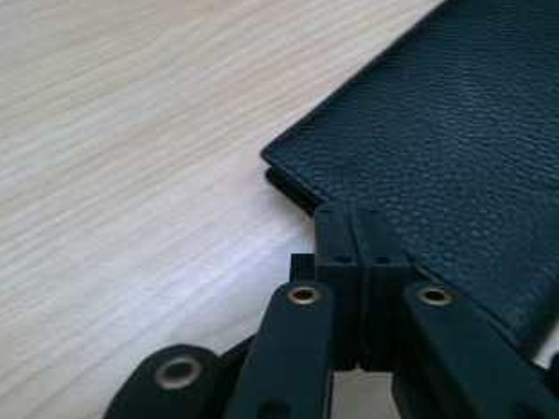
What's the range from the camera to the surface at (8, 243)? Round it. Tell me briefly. From where the picture was taken, the surface at (8, 243) is about 13 centimetres away.
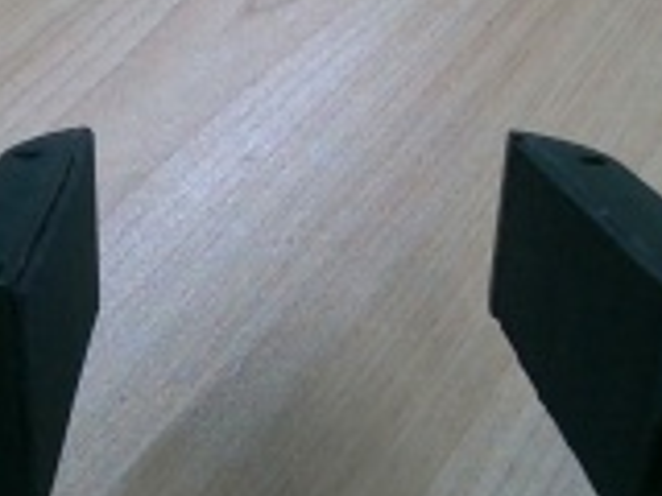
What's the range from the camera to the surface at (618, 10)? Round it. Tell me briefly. From where the picture was taken, the surface at (618, 10) is about 17 centimetres away.
